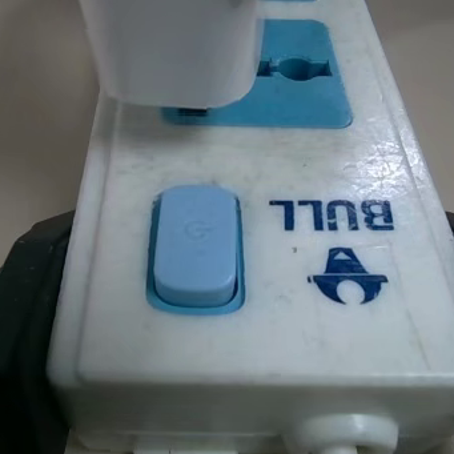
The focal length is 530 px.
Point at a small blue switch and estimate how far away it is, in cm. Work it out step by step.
Pixel: (197, 224)
Endpoints: (155, 246), (237, 246)
Size in pixels = 237 − 155 = 82 px
Actual size ≈ 1.2 cm
Depth = focal length × actual size / size in pixels = 530 × 1.2 / 82 = 7.8 cm
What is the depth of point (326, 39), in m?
0.112
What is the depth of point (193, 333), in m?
0.069
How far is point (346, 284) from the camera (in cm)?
7.3
